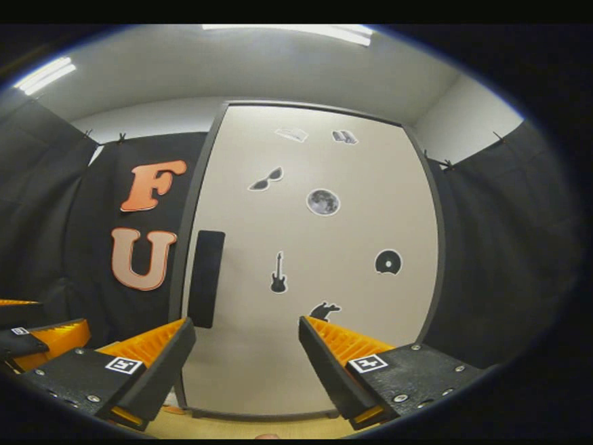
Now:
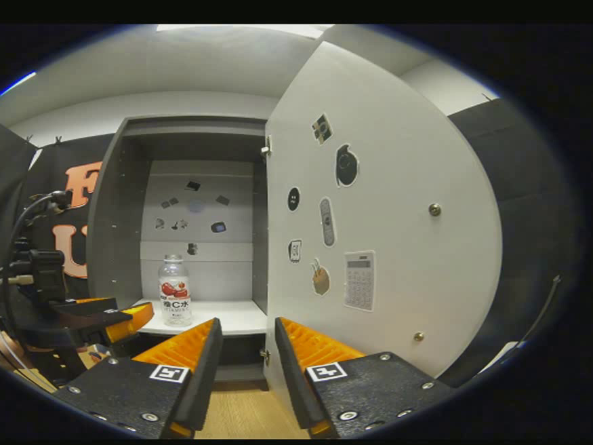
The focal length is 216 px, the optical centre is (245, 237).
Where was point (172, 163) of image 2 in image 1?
hidden
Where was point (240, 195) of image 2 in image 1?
hidden
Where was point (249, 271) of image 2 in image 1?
hidden
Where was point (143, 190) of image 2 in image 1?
hidden
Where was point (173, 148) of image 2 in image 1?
hidden
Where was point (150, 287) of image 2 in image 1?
hidden
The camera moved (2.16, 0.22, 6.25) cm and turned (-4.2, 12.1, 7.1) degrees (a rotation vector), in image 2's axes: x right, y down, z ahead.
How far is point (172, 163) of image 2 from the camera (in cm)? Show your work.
Match in image 1: hidden, so can't triangulate
Depth: about 77.3 cm
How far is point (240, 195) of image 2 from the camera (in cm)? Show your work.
Match in image 1: hidden, so can't triangulate
Depth: about 80.9 cm
